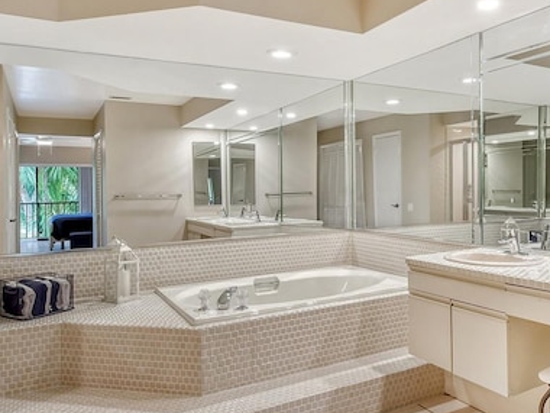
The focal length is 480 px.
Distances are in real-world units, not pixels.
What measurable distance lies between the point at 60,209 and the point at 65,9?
129cm

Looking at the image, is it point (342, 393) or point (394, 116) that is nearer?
point (342, 393)

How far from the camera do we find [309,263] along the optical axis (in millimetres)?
3971

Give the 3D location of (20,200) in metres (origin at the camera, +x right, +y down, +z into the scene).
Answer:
(-1.57, -0.04, 3.33)

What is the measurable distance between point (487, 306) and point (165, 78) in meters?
2.68

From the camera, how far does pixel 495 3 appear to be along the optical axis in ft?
7.51

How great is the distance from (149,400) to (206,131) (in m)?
2.00

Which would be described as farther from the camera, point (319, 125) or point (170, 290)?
point (319, 125)

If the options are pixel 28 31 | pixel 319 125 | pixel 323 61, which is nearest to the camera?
pixel 28 31

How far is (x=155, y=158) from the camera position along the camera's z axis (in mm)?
3625

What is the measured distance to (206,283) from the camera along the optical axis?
3598 millimetres

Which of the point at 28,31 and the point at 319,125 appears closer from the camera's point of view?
the point at 28,31

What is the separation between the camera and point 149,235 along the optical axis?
357 centimetres

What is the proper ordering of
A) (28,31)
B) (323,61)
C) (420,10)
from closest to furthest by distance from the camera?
1. (420,10)
2. (28,31)
3. (323,61)

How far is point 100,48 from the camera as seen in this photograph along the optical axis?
10.6ft

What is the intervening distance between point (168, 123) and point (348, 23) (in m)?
1.55

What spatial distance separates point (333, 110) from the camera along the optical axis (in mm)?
4194

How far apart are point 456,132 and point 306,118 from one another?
147 centimetres

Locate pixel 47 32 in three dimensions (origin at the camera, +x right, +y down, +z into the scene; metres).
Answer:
(-1.26, -0.98, 2.93)

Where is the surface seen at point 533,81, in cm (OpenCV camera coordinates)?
(151, -73, 262)

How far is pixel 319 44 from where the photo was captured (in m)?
3.04

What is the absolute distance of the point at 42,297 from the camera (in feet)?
9.57

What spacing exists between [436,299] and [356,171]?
75.3 inches
